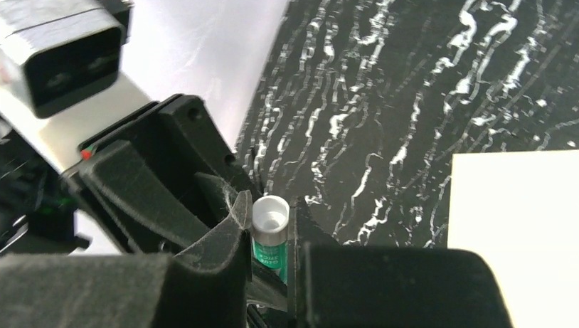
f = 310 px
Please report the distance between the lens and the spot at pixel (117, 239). 16.2 cm
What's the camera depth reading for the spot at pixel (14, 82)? 11.5 cm
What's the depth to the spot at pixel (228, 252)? 7.8 cm
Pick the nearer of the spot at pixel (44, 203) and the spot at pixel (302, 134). the spot at pixel (44, 203)
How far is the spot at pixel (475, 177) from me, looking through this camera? 33.3 cm
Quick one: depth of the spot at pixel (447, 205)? 35.0 cm
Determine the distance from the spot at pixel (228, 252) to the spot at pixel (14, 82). 10.9 cm
